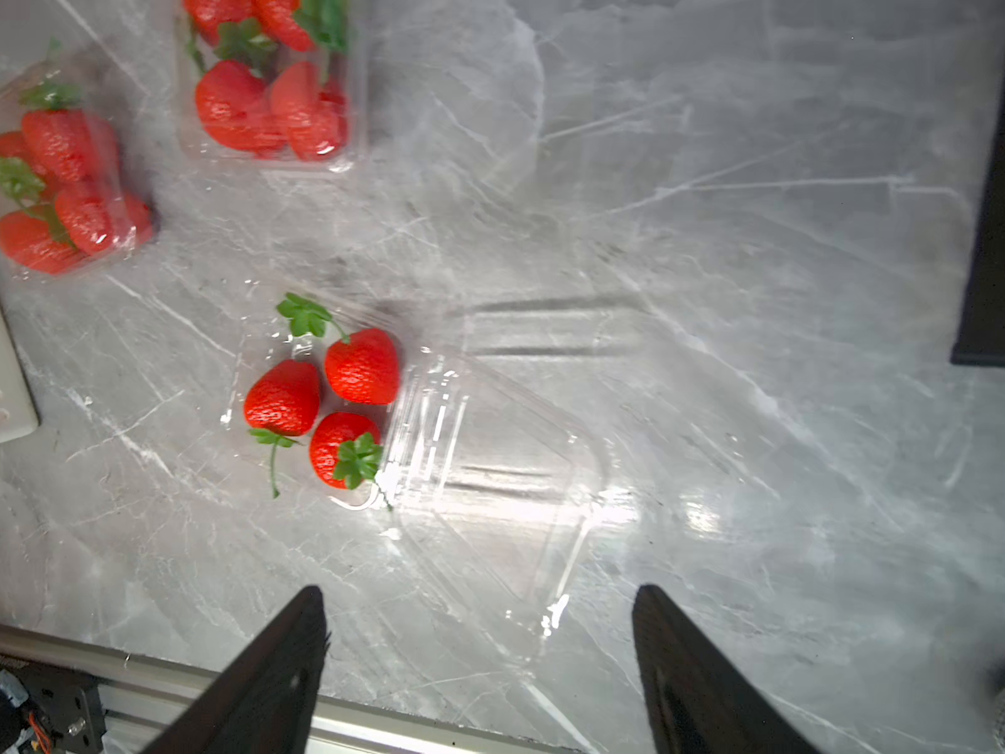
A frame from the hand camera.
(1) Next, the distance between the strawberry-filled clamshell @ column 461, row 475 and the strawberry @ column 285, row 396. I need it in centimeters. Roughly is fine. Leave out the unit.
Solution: 11
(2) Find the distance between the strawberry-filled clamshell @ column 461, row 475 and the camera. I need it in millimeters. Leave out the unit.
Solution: 245
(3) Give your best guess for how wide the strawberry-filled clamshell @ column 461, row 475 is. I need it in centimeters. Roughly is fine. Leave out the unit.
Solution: 13
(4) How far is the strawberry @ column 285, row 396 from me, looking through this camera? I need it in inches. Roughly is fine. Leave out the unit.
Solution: 9
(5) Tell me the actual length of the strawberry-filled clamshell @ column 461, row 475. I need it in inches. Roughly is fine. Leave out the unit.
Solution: 9
